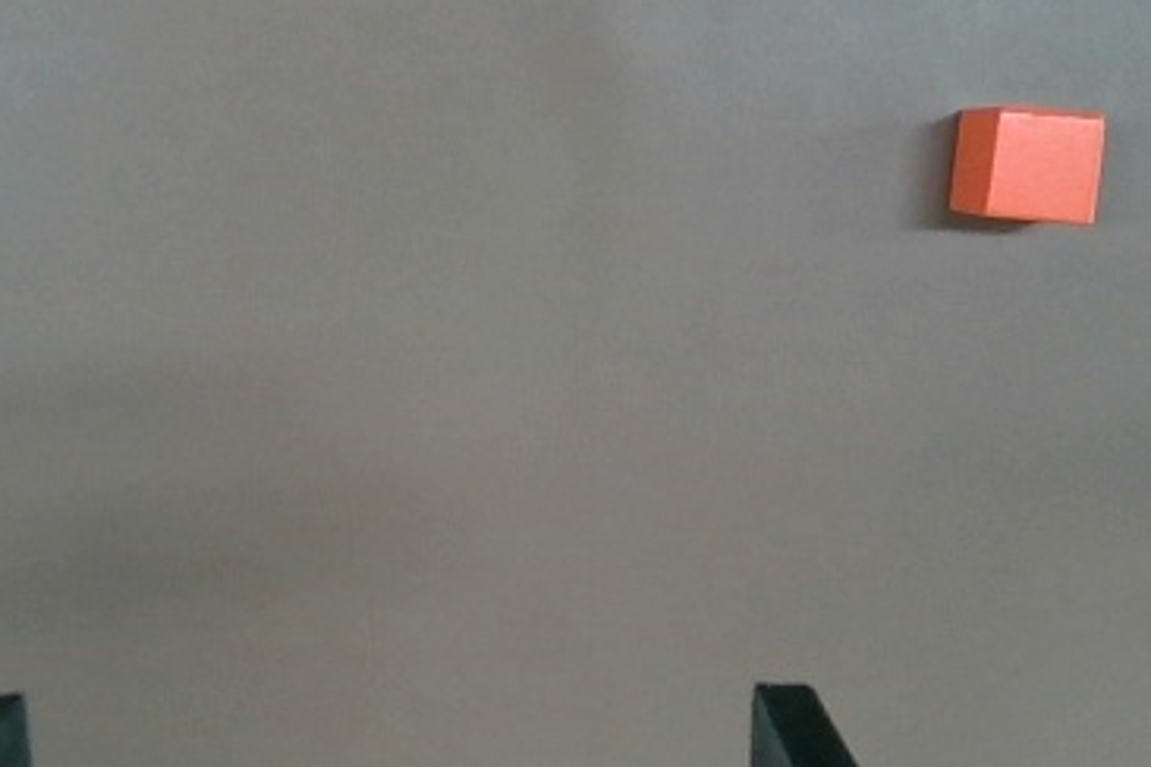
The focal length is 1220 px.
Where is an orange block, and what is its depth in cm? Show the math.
Location: (1026, 158)
Edge pixels: (1023, 217), (1033, 108)
Span in pixels = √((1033 - 1023)² + (217 - 108)²) = 109 px
True span ≈ 4.9 cm
Depth = focal length × true span / span in pixels = 1220 × 4.9 / 109 = 54.8 cm
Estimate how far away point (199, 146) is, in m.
0.591
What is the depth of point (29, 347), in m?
0.602
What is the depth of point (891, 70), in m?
0.582
